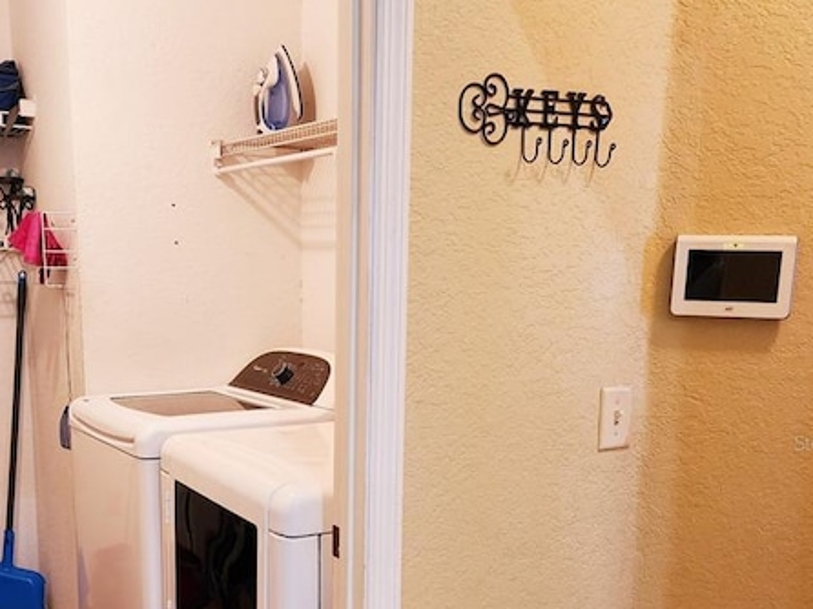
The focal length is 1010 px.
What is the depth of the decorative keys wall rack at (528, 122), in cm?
168.1
